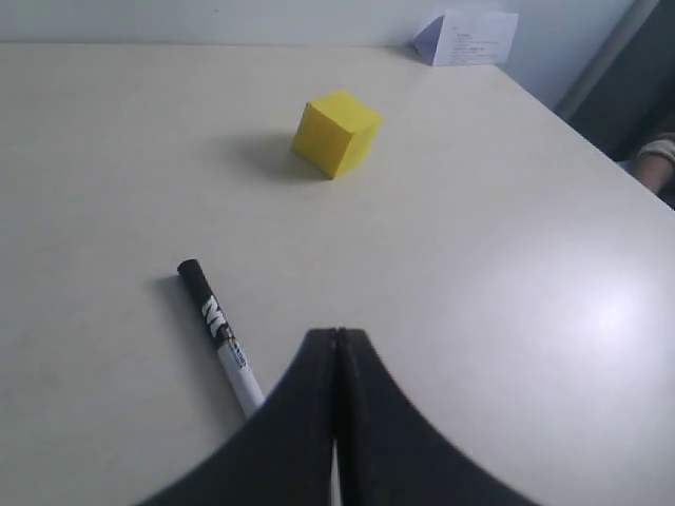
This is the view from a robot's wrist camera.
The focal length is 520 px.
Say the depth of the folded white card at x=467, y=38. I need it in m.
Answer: Roughly 0.855 meters.
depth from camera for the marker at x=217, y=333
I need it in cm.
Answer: The marker at x=217, y=333 sits about 36.0 centimeters away.
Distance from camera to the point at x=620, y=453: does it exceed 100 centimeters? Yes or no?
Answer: No.
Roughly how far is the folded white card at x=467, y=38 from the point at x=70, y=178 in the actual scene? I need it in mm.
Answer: I get 665 millimeters.
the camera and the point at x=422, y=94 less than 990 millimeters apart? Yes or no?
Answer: Yes.
